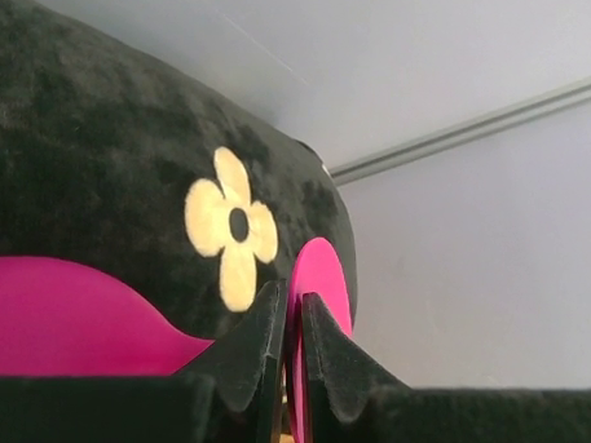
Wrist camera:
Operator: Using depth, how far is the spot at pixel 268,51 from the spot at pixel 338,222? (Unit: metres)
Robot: Estimated: 0.198 m.
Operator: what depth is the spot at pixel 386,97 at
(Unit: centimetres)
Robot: 71.3 cm or so.
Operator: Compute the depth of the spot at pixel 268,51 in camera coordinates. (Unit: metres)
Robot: 0.542 m.
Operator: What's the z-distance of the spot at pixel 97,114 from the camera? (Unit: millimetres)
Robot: It's roughly 282 mm from the lens.
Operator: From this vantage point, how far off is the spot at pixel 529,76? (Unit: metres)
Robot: Close to 0.734 m.
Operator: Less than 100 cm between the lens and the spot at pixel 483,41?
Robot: Yes
